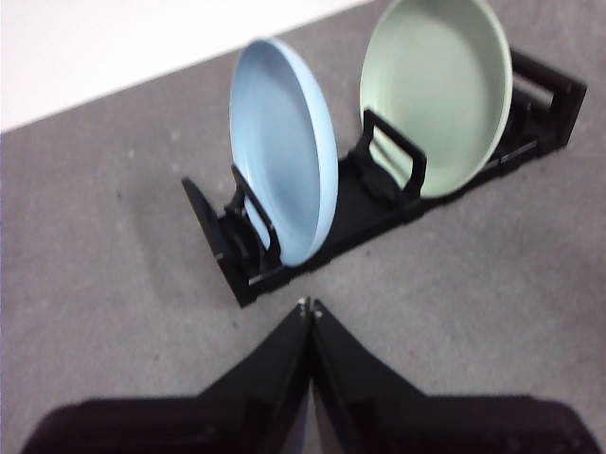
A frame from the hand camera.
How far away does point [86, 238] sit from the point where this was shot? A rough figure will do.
roughly 49 centimeters
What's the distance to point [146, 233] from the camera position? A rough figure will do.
roughly 49 centimeters
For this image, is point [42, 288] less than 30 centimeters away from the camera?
no
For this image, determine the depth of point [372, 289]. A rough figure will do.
roughly 40 centimeters
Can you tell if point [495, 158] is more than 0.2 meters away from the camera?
yes
